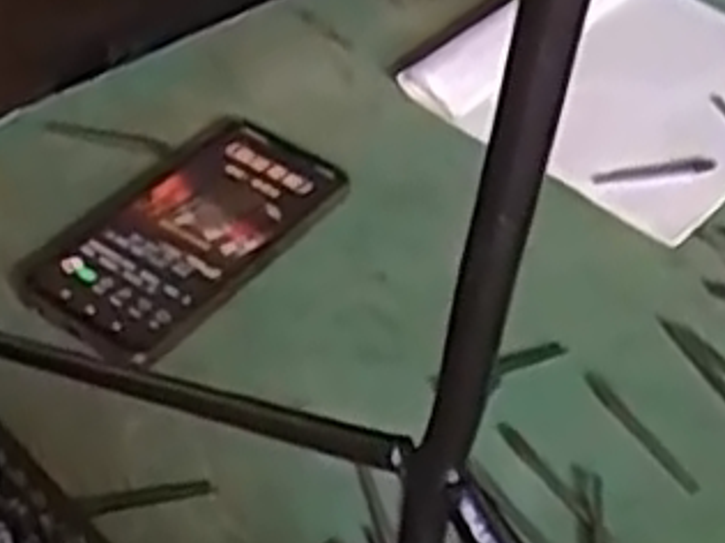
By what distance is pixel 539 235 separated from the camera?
663 mm

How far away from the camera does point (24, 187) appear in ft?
2.125

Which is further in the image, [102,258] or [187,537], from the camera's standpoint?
[102,258]

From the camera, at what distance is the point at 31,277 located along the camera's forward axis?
61.6 cm

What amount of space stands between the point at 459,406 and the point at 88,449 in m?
0.309

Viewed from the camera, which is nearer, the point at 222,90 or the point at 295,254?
the point at 295,254

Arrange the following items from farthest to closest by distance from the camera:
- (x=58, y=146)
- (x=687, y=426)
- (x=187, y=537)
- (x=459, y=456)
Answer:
(x=58, y=146), (x=687, y=426), (x=187, y=537), (x=459, y=456)

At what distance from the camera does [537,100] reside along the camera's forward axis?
0.209 m

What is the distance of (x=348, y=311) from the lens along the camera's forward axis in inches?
23.45

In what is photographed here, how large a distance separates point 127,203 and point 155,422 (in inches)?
5.66

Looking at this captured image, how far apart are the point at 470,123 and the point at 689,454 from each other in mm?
228

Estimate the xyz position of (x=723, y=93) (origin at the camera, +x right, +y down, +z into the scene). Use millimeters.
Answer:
(199, -99, 760)

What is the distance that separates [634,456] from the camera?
1.905 feet

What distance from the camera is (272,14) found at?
0.795 meters

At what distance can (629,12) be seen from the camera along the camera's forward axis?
31.41 inches

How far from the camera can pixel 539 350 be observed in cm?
61.6

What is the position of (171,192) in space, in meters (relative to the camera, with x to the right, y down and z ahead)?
(-0.093, -0.039, 0.656)

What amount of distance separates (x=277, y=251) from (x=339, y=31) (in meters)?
0.203

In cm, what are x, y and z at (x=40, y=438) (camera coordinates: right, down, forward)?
(-12.9, 6.7, 53.8)

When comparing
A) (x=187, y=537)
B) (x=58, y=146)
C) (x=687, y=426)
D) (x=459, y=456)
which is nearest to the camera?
(x=459, y=456)

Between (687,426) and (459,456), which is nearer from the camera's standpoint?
(459,456)

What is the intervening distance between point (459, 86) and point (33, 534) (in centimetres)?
39.0

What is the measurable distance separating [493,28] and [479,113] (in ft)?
0.190
